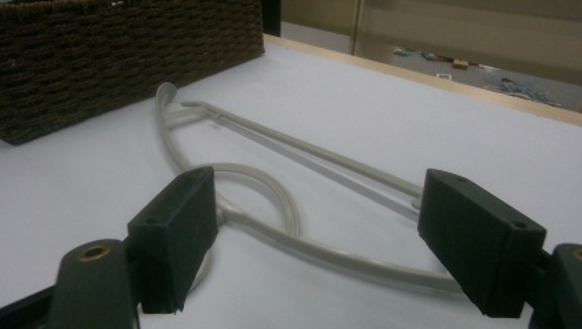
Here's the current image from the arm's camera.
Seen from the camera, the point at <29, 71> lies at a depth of 29.3cm.
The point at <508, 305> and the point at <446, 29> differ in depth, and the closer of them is the point at <508, 305>.
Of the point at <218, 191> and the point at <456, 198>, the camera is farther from the point at <218, 191>.
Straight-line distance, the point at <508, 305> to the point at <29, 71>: 40.3cm.
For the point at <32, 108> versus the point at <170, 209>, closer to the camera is the point at <170, 209>.
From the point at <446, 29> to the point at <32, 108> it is 162.2cm.
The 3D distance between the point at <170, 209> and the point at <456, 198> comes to 7.7cm.
